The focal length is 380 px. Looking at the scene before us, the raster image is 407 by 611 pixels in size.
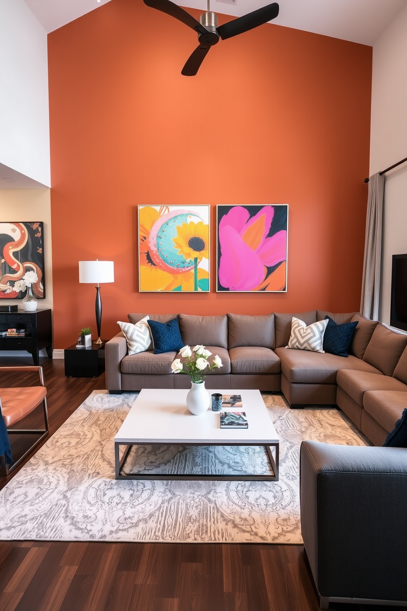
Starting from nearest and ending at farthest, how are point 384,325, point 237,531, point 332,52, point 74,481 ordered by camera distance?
1. point 237,531
2. point 74,481
3. point 384,325
4. point 332,52

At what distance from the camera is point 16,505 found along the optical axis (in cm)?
228

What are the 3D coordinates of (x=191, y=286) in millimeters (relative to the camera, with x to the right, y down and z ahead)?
(-162, -265, 5270)

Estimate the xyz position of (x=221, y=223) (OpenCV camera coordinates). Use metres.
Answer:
(0.24, -1.12, 5.17)

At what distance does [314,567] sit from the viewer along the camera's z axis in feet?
5.17

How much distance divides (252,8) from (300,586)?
19.5 ft

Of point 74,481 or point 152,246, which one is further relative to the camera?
point 152,246

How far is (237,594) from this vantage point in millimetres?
1652

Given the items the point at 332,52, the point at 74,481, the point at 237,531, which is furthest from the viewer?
the point at 332,52

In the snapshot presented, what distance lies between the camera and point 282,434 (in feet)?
10.8

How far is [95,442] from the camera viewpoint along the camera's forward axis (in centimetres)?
310

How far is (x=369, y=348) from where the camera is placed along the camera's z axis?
3.99m

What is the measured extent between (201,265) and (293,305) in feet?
4.60

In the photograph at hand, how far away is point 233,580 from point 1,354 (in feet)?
16.8

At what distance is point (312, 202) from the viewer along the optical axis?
17.0 ft

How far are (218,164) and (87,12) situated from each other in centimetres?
266

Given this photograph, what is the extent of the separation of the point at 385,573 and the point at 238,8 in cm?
594

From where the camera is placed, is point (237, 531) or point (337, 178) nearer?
point (237, 531)

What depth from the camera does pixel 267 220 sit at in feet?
16.9

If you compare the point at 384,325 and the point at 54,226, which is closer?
the point at 384,325

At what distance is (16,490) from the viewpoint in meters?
2.43

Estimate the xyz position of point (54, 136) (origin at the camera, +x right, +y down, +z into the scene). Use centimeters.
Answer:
(-207, -234, 527)

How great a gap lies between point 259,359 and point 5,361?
3716 millimetres
